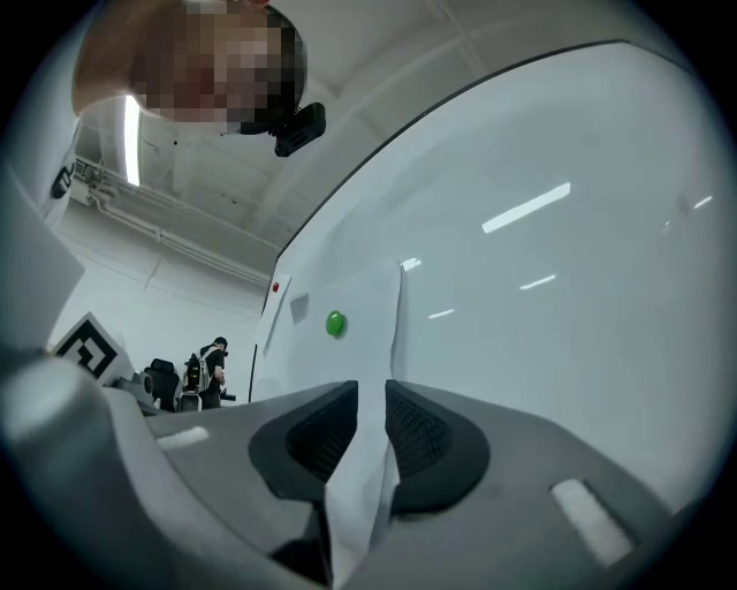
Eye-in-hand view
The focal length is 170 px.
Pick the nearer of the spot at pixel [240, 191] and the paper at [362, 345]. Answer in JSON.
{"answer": "paper at [362, 345]"}
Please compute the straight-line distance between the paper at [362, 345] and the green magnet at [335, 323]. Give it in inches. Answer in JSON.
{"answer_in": 1.8}
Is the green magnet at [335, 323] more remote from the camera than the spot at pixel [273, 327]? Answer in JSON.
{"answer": false}
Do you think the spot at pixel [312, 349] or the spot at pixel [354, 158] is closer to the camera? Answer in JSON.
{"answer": "spot at pixel [312, 349]"}
